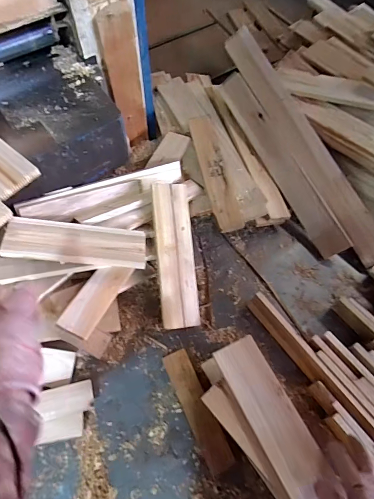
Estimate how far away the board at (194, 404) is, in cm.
63.2
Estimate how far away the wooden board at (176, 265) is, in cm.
70.4
